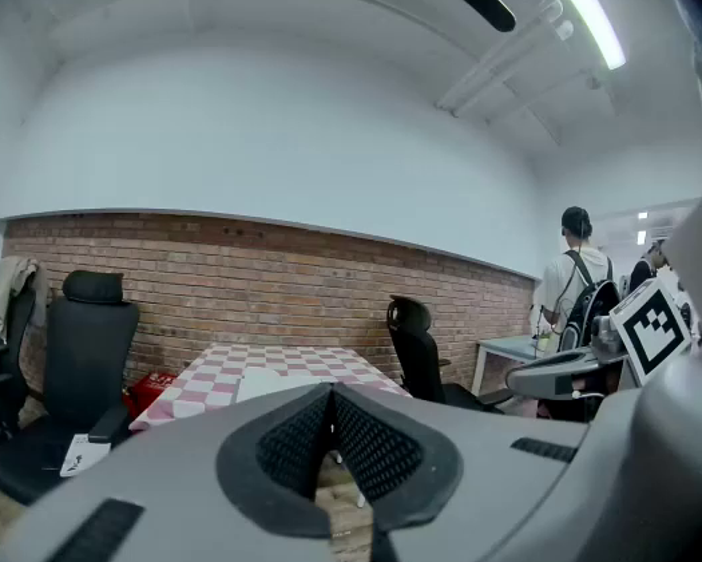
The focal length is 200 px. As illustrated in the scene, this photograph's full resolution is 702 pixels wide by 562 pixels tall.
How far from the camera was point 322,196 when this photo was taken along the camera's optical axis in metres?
1.043

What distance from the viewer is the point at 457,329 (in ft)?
5.200

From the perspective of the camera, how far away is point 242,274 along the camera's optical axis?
99.4cm

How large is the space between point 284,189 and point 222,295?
653 mm

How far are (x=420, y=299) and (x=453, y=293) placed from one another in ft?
1.184

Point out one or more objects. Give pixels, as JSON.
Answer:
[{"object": "backpack", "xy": [590, 308]}]

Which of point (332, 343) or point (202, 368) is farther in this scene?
point (332, 343)

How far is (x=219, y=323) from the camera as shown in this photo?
0.939m

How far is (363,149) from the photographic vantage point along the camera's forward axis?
114.6 centimetres

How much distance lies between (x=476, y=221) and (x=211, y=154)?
6.243ft

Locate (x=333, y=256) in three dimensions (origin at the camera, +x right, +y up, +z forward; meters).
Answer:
(-0.102, 0.148, 1.189)

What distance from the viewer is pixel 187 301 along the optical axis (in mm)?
876

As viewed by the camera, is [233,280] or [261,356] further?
[233,280]

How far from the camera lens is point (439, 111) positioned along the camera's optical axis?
4.761 ft

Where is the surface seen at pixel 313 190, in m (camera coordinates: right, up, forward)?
(-0.195, 0.489, 1.023)

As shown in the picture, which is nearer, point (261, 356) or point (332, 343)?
point (261, 356)

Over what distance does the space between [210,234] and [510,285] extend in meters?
2.689

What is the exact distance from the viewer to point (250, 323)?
1.001 metres
